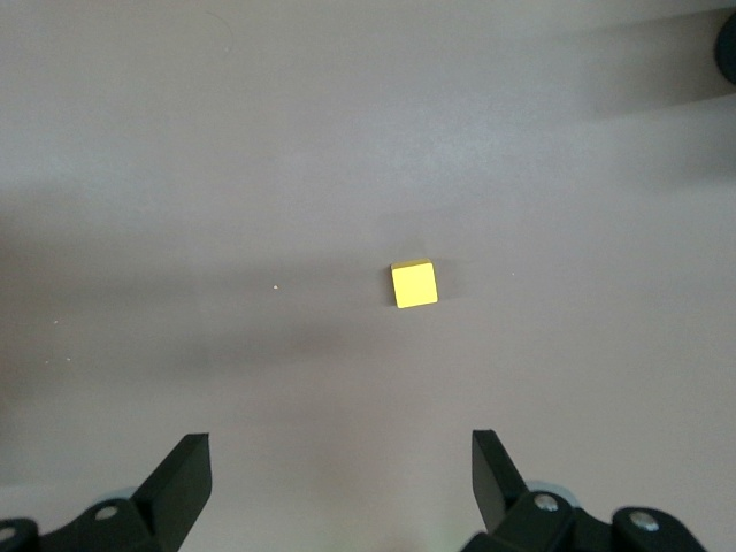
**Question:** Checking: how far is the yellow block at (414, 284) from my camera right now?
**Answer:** 54.3 centimetres

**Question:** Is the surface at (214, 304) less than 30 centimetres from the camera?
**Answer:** nope

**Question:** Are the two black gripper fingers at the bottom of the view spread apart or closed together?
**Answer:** The two gripper fingers are spread apart.

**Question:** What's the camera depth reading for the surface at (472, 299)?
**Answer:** 58.9 centimetres

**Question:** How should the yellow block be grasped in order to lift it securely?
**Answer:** It should be grasped squarely on two opposite side faces with even, moderate pressure.

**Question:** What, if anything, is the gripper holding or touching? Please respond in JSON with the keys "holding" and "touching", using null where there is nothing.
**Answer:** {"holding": null, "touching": null}

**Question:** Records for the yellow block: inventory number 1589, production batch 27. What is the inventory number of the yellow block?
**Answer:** The inventory number of the yellow block is 1589.

